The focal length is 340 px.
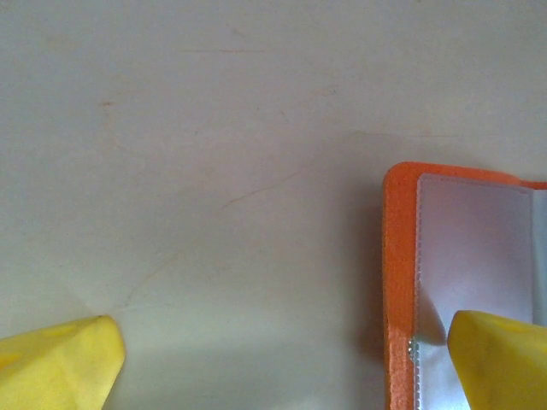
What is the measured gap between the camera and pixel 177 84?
10.1 cm

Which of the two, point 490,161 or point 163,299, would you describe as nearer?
point 163,299

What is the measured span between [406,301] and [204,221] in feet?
0.213

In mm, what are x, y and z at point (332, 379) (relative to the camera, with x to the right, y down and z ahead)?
(19, 57, 108)

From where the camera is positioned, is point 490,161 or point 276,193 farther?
point 490,161

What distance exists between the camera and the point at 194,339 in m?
0.098

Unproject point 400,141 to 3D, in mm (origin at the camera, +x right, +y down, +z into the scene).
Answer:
(45, -23, 120)

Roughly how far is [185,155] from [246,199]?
0.023 metres

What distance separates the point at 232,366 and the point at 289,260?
0.119ft

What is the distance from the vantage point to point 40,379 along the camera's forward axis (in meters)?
0.068

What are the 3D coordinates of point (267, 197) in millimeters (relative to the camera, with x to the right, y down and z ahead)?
(-2, -2, 106)

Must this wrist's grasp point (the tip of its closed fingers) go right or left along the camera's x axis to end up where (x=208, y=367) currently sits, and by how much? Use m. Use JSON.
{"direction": "left", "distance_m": 0.021}

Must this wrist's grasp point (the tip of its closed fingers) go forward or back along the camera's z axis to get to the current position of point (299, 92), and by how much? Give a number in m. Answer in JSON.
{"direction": "forward", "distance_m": 0.018}

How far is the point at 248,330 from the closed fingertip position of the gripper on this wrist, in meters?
0.014

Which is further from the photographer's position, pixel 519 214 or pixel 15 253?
pixel 519 214

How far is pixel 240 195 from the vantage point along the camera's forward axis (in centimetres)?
10.4

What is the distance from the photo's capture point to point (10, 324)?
87mm

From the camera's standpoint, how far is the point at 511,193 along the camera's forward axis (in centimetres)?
11.4

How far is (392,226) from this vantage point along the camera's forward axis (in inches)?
3.93

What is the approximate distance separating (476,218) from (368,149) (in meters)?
0.042

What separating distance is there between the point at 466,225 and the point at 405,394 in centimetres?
5.6

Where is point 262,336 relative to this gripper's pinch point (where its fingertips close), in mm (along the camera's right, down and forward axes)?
(-5, 6, 10)

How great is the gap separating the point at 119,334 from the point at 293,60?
10.0 centimetres

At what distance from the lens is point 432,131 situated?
0.124 m

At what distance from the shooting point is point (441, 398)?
0.330 feet
